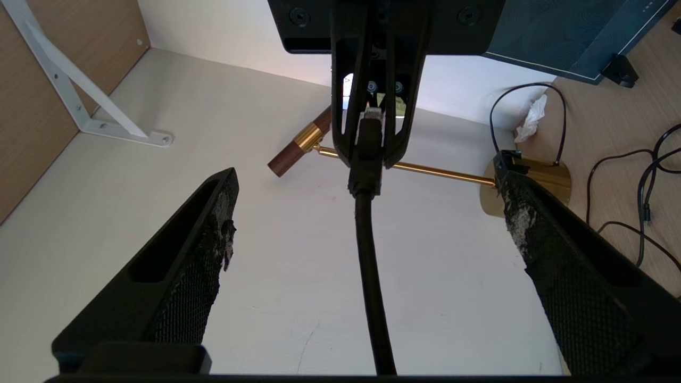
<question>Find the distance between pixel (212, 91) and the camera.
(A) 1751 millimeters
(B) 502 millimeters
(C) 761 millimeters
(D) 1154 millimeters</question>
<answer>(C)</answer>
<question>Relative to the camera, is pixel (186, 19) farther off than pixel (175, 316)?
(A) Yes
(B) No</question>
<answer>(A)</answer>
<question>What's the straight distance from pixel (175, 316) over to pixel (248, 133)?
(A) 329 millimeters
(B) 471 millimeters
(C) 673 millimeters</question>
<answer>(C)</answer>
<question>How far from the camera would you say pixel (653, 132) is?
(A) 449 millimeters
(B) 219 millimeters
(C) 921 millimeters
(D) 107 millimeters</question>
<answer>(A)</answer>
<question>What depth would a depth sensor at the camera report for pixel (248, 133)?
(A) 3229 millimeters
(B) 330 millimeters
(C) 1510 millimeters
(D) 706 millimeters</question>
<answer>(D)</answer>
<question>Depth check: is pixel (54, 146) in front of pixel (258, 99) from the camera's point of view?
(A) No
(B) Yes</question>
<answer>(B)</answer>
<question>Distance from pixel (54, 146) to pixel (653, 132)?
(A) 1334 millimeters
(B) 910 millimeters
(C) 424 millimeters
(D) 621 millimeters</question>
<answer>(B)</answer>
